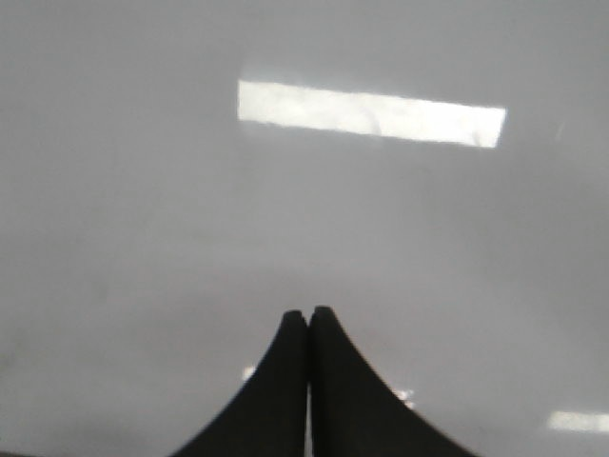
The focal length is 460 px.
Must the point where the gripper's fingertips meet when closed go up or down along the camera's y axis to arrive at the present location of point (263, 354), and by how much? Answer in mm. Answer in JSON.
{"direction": "down", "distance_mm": 23}

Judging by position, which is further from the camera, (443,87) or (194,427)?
(443,87)

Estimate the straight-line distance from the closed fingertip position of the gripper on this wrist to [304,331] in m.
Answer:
0.019

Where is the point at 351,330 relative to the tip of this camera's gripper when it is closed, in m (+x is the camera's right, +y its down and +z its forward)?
(0.017, 0.014, 0.073)

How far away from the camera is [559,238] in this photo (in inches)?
7.78

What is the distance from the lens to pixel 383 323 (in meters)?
0.191

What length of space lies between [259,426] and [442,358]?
0.137m

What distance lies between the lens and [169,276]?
7.65 inches

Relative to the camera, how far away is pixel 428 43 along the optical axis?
0.220m

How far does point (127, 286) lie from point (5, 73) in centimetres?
11.9

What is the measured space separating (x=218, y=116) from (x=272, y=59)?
0.038 meters

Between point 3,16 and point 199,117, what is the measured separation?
4.42 inches

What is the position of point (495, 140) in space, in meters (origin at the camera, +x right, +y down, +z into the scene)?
(0.083, -0.035, 0.208)

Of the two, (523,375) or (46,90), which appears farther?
(46,90)

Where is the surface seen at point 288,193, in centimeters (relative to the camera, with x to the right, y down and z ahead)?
(-0.9, -1.1, 20.3)

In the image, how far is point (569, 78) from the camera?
0.215 meters

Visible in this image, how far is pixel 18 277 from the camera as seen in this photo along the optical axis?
0.197 meters

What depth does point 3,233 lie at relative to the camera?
7.89 inches

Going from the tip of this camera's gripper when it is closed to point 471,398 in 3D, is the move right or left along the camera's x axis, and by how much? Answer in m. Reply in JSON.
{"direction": "right", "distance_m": 0.064}

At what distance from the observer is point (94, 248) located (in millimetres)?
198

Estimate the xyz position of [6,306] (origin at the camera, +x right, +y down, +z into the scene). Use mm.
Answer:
(-125, 36, 195)

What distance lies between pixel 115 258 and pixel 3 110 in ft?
0.293

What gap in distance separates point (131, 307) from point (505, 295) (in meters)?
0.154

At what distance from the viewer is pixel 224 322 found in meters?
0.190

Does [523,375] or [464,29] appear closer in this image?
[523,375]
